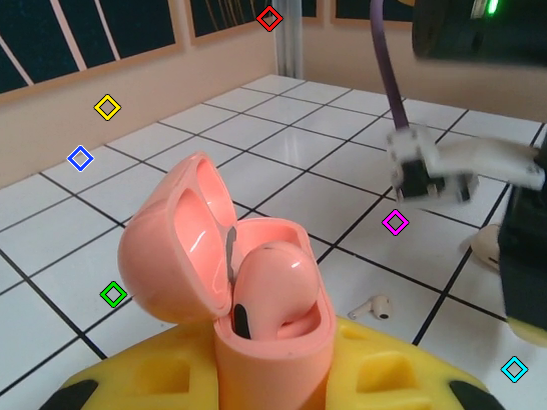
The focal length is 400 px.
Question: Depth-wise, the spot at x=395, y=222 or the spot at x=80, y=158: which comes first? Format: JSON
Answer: {"estimate": "spot at x=395, y=222"}

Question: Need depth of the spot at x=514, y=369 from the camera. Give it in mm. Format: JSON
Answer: {"estimate_mm": 261}

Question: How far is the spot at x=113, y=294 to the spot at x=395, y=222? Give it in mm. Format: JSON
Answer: {"estimate_mm": 268}

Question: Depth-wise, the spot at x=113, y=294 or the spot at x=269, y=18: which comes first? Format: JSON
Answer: {"estimate": "spot at x=113, y=294"}

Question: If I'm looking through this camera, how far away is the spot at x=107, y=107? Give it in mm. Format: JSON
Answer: {"estimate_mm": 571}

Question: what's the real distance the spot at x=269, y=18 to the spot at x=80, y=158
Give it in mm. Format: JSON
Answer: {"estimate_mm": 471}

